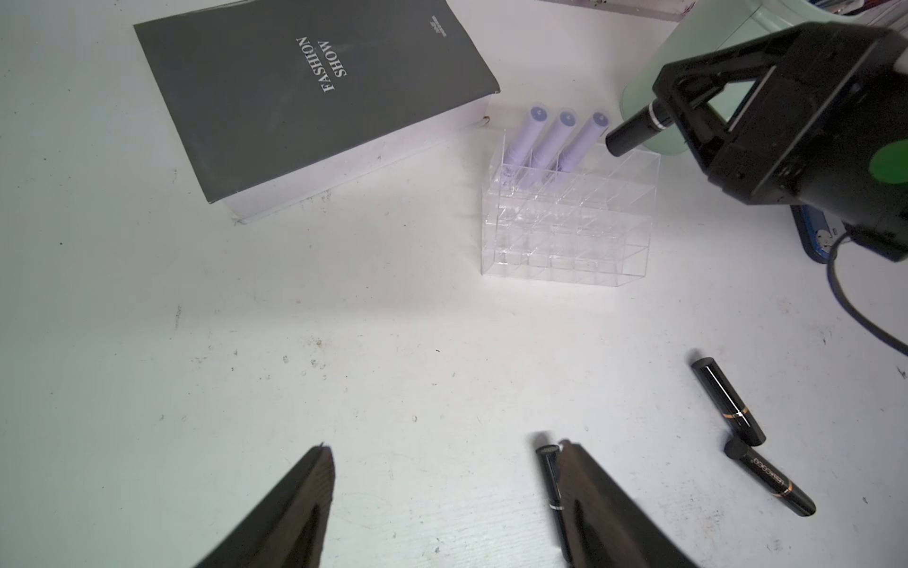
(1) If you kept only the pixel columns with index above width / 2, would the black lipstick tube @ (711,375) still be visible?
Solution: yes
(2) If you had to nudge the black lipstick tube into the gripper's reach, which direction, right or left, in the camera frame would you nudge it?
Solution: left
